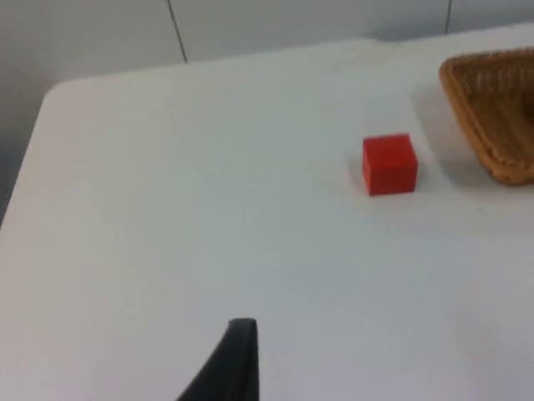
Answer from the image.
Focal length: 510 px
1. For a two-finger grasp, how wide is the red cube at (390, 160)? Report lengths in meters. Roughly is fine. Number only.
0.06
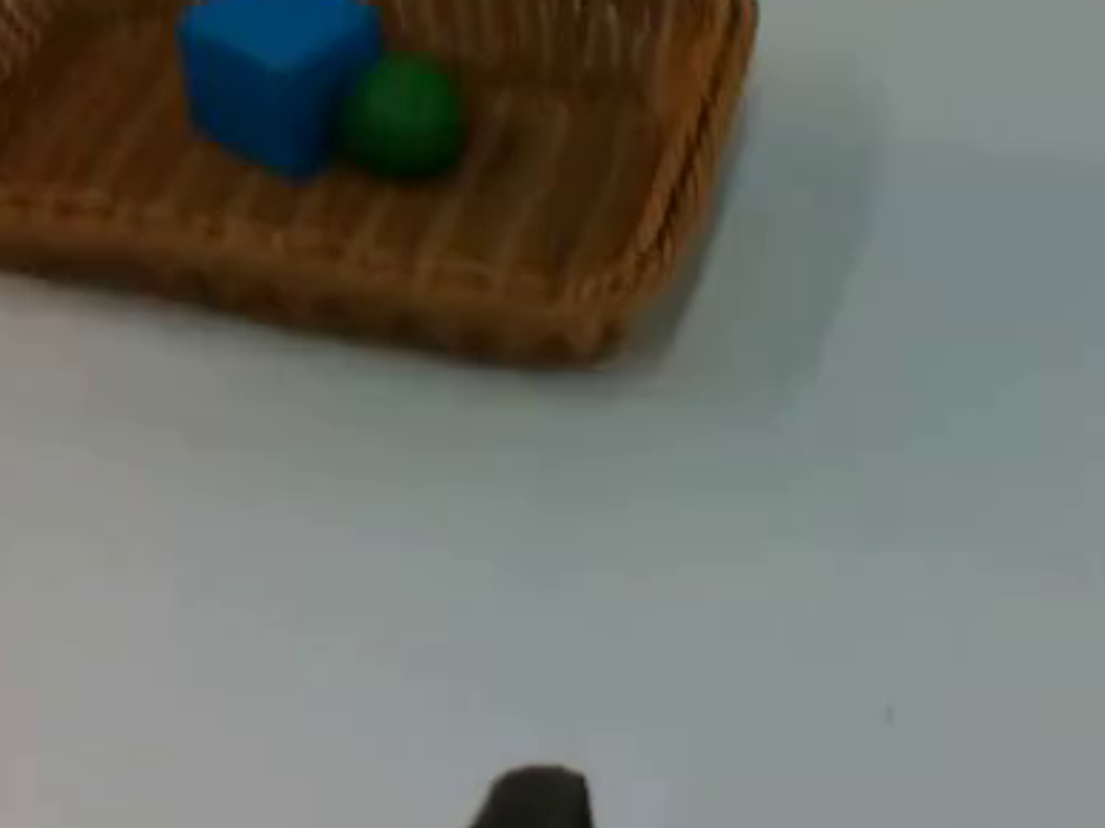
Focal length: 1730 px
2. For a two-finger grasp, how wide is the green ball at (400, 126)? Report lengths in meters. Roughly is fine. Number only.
0.04
